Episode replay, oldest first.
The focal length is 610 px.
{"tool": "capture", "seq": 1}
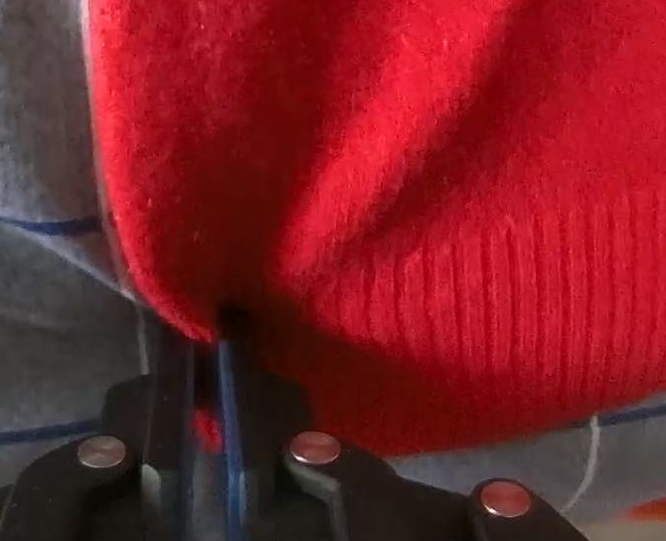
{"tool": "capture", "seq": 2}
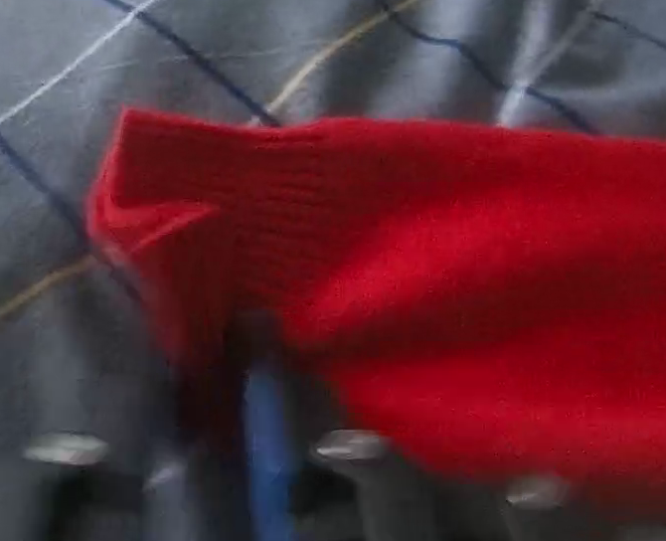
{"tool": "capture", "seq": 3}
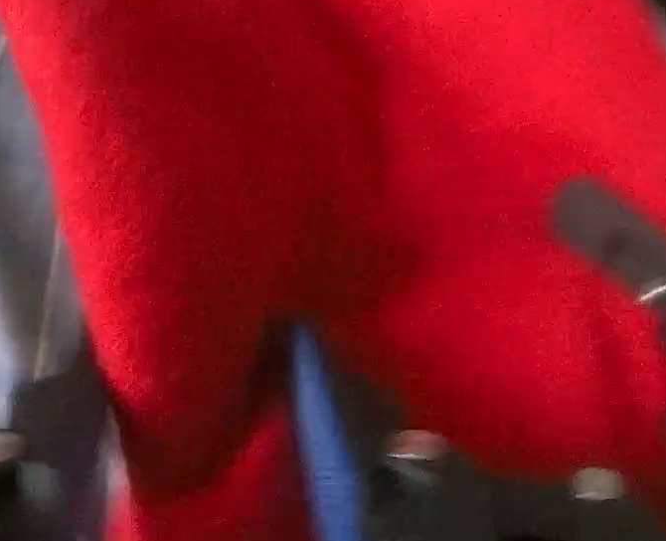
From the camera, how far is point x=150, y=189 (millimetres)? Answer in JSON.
{"estimate_mm": 114}
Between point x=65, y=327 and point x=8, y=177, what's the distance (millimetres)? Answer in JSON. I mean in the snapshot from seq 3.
{"estimate_mm": 66}
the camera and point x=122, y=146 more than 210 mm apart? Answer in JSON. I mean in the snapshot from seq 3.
{"estimate": false}
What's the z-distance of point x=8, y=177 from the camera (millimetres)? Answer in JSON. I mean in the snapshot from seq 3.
{"estimate_mm": 207}
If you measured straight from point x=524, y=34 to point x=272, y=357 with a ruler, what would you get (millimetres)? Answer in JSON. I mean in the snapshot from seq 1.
{"estimate_mm": 62}
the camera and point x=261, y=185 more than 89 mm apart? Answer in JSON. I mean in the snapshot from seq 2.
{"estimate": true}
